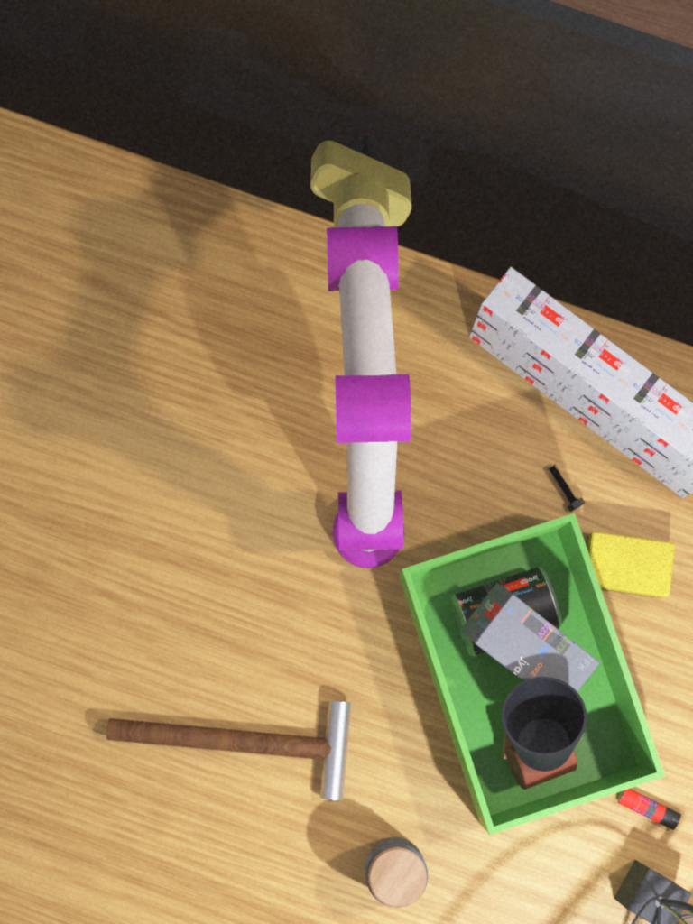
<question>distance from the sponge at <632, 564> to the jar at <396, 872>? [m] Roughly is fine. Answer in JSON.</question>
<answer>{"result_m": 0.4}</answer>
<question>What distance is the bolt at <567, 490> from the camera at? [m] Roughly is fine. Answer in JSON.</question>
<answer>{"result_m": 1.9}</answer>
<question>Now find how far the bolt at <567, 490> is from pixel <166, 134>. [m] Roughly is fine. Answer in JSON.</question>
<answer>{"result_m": 0.8}</answer>
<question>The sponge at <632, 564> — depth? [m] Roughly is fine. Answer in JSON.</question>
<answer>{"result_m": 1.9}</answer>
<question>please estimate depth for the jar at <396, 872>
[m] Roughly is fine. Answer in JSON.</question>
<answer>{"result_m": 1.8}</answer>
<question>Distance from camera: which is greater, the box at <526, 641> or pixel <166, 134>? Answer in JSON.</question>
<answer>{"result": "pixel <166, 134>"}</answer>
